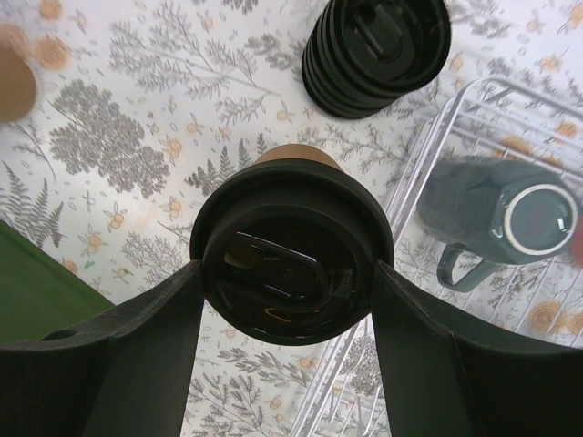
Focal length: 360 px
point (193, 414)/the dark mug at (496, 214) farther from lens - Point (193, 414).
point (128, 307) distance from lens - 0.094 meters.
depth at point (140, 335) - 0.080 meters.
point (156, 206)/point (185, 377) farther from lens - Point (156, 206).
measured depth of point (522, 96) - 0.341 meters.
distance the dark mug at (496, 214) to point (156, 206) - 0.302 meters.
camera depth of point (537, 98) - 0.342 meters.
